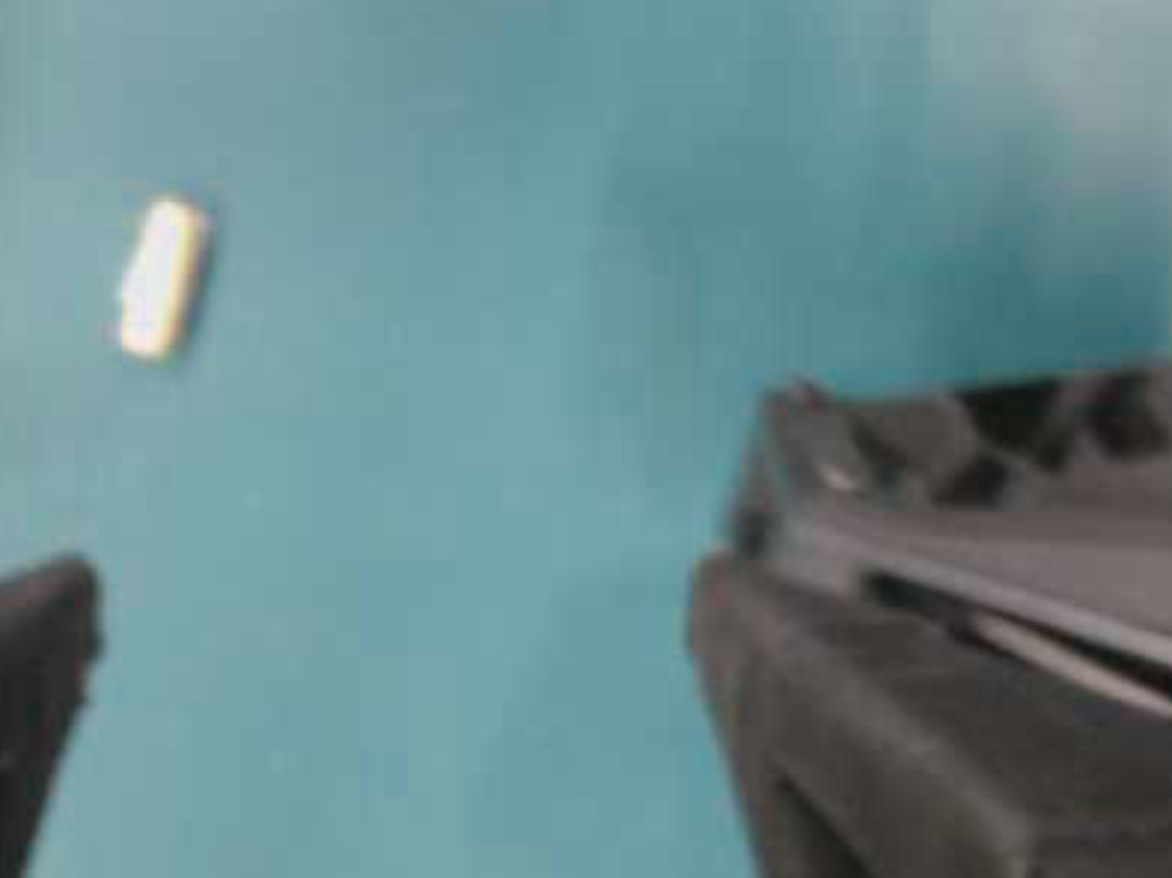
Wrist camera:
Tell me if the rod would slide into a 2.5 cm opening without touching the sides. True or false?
True
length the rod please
2.9 cm
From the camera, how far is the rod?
32.2 cm
